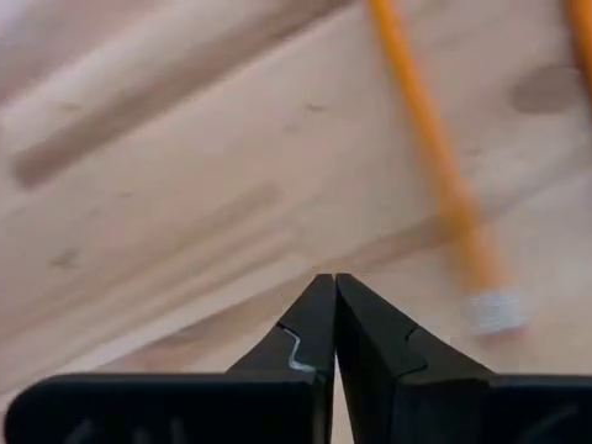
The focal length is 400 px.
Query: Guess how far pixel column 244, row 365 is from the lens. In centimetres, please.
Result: That's 6.1 centimetres.
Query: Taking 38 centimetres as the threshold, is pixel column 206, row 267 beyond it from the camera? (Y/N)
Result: N
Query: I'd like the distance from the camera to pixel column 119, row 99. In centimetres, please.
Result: That's 18.0 centimetres.
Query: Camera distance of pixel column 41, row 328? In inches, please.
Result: Roughly 7.4 inches from the viewpoint.
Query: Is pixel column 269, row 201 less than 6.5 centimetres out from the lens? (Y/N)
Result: N
